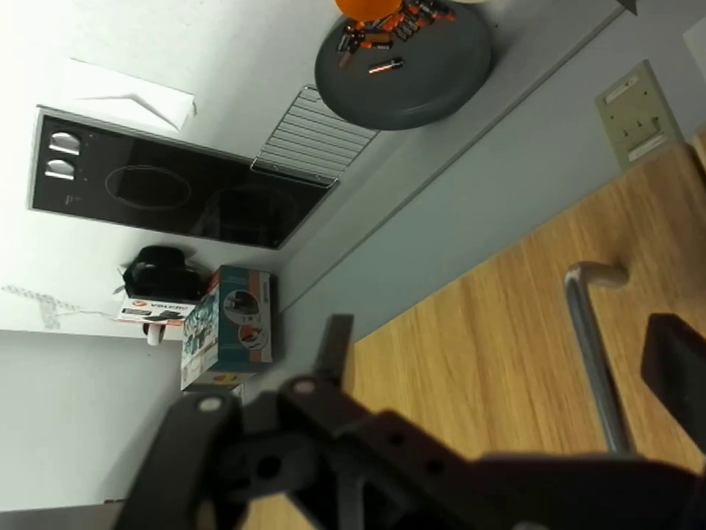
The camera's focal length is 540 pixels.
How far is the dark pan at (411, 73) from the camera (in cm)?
78.6
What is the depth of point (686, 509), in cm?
7.5
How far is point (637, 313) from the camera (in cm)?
18.6
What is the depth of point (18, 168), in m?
0.911
